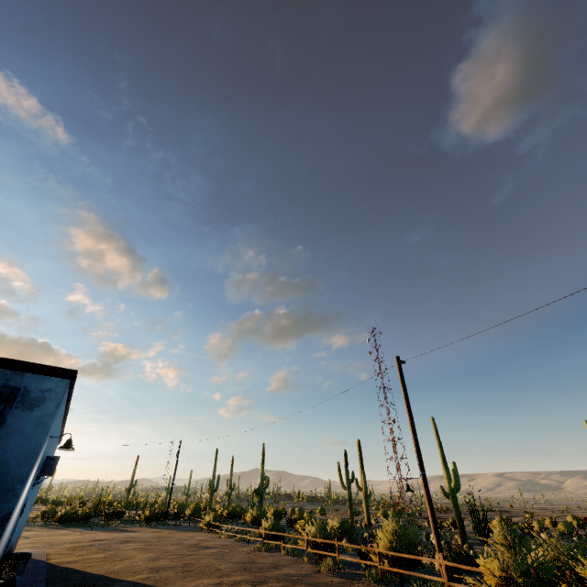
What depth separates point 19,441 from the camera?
692 cm

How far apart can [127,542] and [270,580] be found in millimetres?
14165

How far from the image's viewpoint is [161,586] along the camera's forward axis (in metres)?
8.88

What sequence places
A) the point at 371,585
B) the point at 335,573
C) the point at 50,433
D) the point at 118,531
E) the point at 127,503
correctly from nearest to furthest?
1. the point at 50,433
2. the point at 371,585
3. the point at 335,573
4. the point at 118,531
5. the point at 127,503

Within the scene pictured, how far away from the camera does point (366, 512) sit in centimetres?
3712

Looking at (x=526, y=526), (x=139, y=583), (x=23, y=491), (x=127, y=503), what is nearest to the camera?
(x=23, y=491)

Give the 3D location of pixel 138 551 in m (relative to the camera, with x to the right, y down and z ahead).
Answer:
(-7.94, 13.27, 15.09)

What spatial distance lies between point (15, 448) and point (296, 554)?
14.8 meters

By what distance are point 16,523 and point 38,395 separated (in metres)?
4.55

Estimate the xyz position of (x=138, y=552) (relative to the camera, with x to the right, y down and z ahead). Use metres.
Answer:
(-7.79, 13.06, 14.79)

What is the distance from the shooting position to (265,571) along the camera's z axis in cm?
1123

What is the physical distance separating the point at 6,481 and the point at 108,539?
19013 mm

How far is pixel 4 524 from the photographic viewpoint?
6211 mm

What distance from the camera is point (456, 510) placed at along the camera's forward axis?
27.3 meters

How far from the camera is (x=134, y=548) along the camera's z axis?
15875 mm

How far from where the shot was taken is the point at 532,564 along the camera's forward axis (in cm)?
721

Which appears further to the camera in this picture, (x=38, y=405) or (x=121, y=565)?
(x=121, y=565)

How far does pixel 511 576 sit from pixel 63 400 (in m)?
12.8

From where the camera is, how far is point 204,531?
94.2 ft

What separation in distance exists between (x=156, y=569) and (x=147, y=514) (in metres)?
28.7

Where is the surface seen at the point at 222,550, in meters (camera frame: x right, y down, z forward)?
(-4.03, 14.59, 16.64)

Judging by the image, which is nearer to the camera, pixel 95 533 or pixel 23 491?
pixel 23 491

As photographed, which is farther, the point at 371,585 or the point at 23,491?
the point at 371,585
